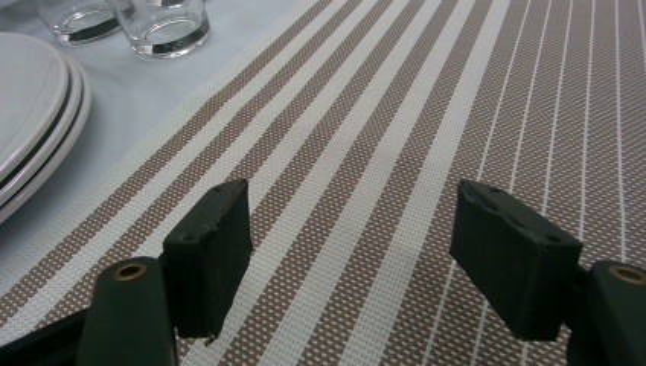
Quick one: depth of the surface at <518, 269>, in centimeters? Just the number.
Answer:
6.9
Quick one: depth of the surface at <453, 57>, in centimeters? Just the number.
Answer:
19.7
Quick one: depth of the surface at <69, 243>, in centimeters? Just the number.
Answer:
13.9
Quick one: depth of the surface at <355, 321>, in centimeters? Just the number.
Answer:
11.0
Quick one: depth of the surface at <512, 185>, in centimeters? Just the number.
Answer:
13.7
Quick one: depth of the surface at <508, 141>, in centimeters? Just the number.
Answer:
15.2
